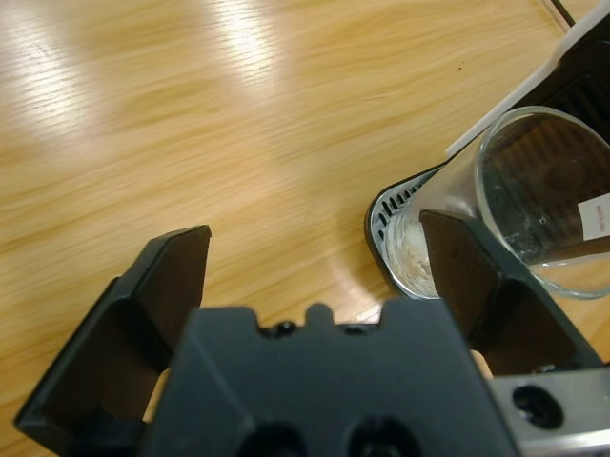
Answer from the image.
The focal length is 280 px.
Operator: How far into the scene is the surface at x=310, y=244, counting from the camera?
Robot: 19 centimeters.
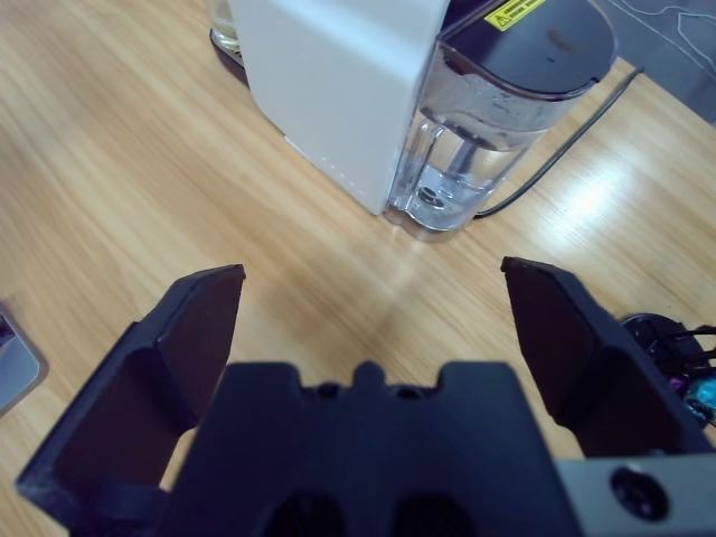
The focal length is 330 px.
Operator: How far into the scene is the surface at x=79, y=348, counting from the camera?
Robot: 25 centimeters.
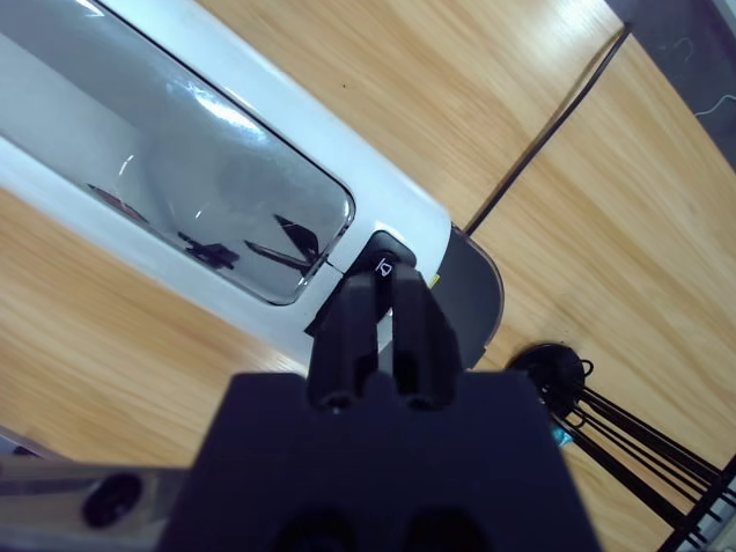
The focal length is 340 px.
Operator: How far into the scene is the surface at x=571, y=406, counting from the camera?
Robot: 38 centimeters.
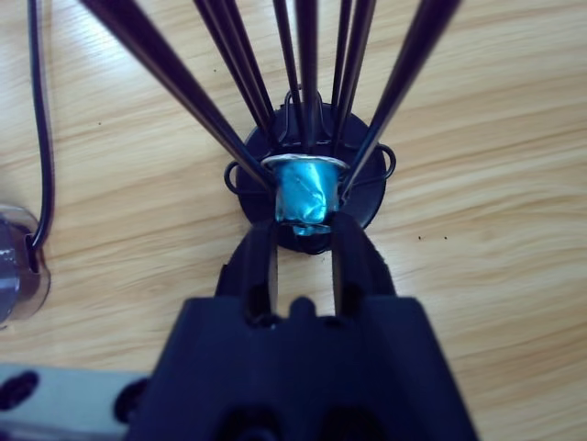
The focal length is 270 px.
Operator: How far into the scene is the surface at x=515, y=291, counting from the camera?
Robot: 20 centimeters.
